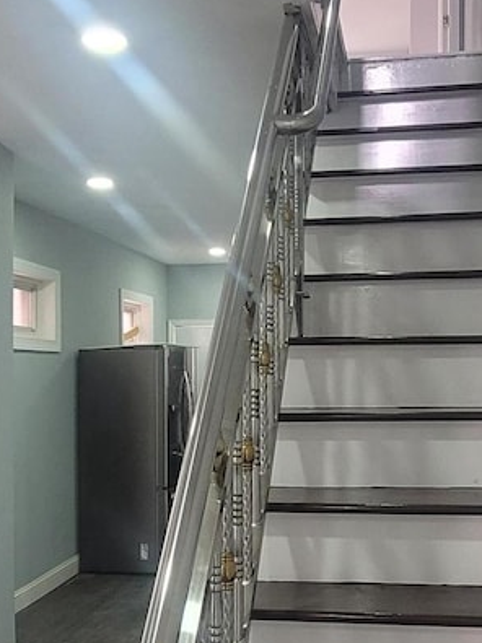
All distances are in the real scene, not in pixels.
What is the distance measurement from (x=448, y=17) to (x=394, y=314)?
450 centimetres

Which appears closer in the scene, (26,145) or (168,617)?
(168,617)

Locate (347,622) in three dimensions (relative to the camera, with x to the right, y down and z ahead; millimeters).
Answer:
(231, 656, 1693)

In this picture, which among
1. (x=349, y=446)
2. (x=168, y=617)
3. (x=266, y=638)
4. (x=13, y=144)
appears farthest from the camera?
(x=13, y=144)

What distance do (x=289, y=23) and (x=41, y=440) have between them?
3951 millimetres

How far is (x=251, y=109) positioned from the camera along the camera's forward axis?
11.9 ft

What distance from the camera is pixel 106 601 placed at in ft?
17.7

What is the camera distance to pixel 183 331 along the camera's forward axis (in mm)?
8842

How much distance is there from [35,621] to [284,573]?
11.7 ft

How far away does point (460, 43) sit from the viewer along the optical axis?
6.06 meters

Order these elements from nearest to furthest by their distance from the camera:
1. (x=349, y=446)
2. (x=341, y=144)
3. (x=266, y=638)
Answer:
(x=266, y=638), (x=349, y=446), (x=341, y=144)

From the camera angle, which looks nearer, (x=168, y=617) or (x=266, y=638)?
(x=168, y=617)

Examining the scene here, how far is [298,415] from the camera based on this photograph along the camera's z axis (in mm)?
2226

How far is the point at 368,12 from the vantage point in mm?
8961

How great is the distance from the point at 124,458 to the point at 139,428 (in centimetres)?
26

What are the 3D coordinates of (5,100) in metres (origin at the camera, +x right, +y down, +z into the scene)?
(-0.93, -0.87, 3.44)

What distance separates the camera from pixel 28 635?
4703 millimetres

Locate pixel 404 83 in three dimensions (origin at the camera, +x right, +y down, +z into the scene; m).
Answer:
(0.82, -1.17, 4.08)

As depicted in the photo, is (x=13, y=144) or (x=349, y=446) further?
(x=13, y=144)

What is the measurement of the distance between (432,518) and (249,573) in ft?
1.56

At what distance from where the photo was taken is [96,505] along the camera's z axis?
6.26 meters

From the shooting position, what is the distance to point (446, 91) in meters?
3.67

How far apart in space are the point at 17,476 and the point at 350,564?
12.7ft
